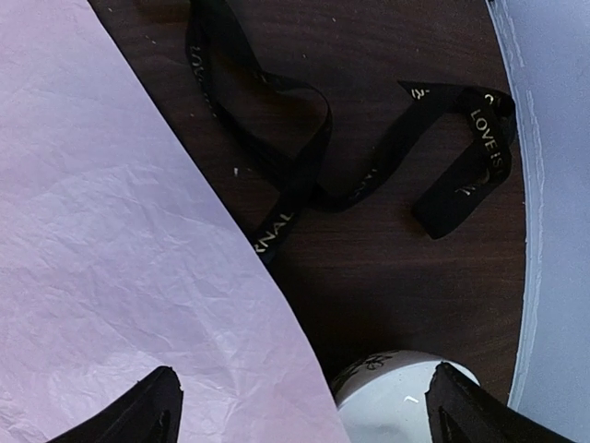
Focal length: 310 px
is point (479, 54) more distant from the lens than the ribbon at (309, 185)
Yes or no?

Yes

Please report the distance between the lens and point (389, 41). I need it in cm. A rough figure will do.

Approx. 22 cm

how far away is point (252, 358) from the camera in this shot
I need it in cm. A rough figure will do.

Approx. 19 cm

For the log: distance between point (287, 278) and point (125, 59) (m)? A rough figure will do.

Approx. 0.20 m

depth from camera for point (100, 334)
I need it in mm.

Approx. 178 mm

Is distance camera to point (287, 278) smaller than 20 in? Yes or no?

Yes

